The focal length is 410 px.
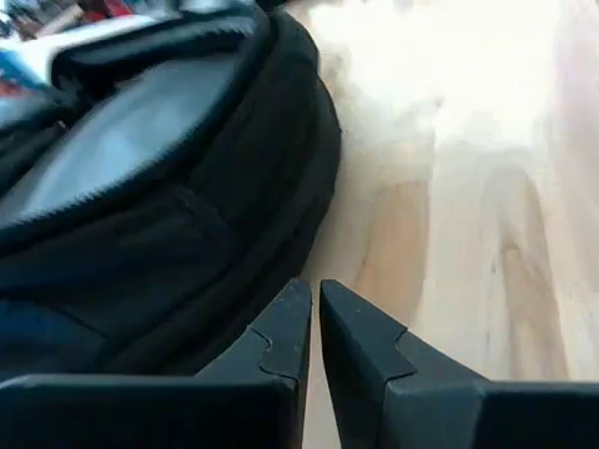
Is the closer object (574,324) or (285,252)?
(574,324)

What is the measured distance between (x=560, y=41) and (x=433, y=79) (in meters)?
0.071

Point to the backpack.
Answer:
[236,200]

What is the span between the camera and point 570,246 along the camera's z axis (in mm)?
156

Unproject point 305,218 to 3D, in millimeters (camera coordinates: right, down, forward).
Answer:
(2, -3, 198)

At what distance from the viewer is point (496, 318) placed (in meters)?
0.149

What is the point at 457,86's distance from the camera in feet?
0.848

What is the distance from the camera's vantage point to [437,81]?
0.272 meters

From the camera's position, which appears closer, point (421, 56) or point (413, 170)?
point (413, 170)

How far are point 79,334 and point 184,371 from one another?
0.043 meters

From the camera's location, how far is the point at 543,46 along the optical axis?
0.248 metres

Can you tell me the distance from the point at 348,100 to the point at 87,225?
223 millimetres

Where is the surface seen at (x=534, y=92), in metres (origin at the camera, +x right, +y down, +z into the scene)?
(0.126, -0.071, 0.223)

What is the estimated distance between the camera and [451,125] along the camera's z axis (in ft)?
0.770

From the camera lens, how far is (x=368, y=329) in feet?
0.248

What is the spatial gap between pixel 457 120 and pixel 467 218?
0.077m

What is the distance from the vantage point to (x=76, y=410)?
0.108 ft

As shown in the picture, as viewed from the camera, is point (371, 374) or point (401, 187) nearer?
point (371, 374)
